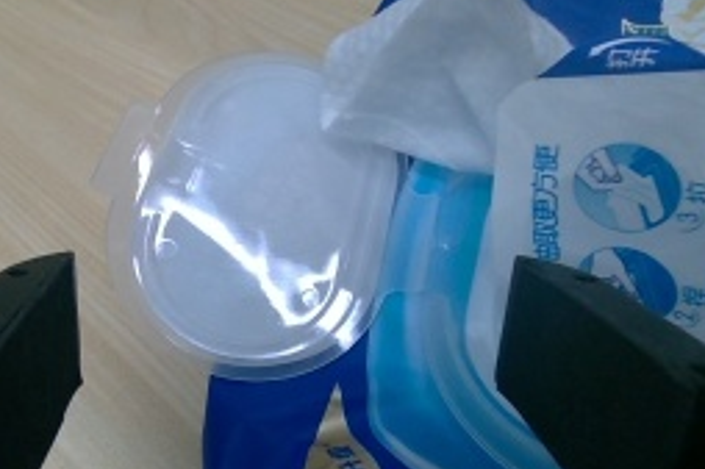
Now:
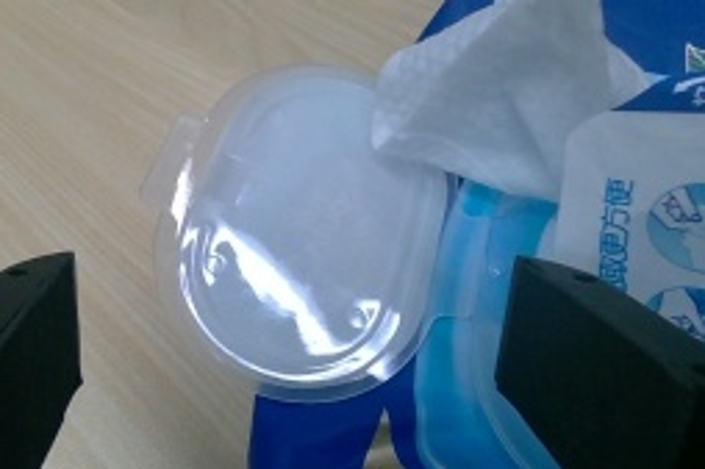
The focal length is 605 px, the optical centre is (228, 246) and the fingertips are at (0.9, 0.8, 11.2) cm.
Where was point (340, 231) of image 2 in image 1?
[291, 212]
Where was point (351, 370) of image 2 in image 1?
[303, 347]
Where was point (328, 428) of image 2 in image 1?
[282, 404]
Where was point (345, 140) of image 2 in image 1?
[296, 124]
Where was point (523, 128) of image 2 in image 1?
[463, 104]
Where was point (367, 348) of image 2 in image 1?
[320, 325]
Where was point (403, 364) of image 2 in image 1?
[356, 340]
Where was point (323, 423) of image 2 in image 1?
[276, 399]
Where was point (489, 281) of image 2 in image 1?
[439, 257]
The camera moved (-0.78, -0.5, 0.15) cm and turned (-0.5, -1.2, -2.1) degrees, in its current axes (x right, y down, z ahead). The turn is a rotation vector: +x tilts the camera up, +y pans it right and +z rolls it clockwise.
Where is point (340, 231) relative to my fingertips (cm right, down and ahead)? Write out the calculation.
Same point in image 1: (291, 212)
Lens distortion: small
With the camera's turn undone = (291, 212) rotated by (0.5, 1.2, 2.1) degrees = (305, 209)
Parallax in x = 305 - 340 = -35 px
Pixels from centre = 305 - 228 = 77 px
Depth = (focal length * move right - pixels from centre * move ahead) / parallax = (605 * (-0.78) - 77 * 0.15) / (-35) = (-471.9 - 11.55) / (-35) = -483.45 / (-35) = 13.8 cm
Right of the camera = (x - centre x) * depth / focal length = (340 - 228) * 13.8 / 605 = 2.6 cm
Down from the camera = (y - centre y) * depth / focal length = (231 - 246) * 13.8 / 605 = -0.3 cm
From the fingertips = (right, down, depth) - fingertips = (2.6, -0.3, 13.8) - (0.9, 0.8, 11.2) = (1.7, -1.1, 2.6) cm
Between the fingers? no
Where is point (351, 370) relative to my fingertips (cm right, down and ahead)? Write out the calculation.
Same point in image 1: (303, 347)
Lens distortion: small
With the camera's turn undone = (303, 347) rotated by (0.5, 1.2, 2.1) degrees = (312, 345)
Parallax in x = 312 - 351 = -39 px
Pixels from centre = 312 - 228 = 84 px
Depth = (focal length * move right - pixels from centre * move ahead) / parallax = (605 * (-0.78) - 84 * 0.15) / (-39) = (-471.9 - 12.6) / (-39) = -484.5 / (-39) = 12.4 cm
Right of the camera = (x - centre x) * depth / focal length = (351 - 228) * 12.4 / 605 = 2.5 cm
Down from the camera = (y - centre y) * depth / focal length = (370 - 246) * 12.4 / 605 = 2.5 cm
From the fingertips = (right, down, depth) - fingertips = (2.5, 2.5, 12.4) - (0.9, 0.8, 11.2) = (1.6, 1.7, 1.2) cm
Between the fingers? no
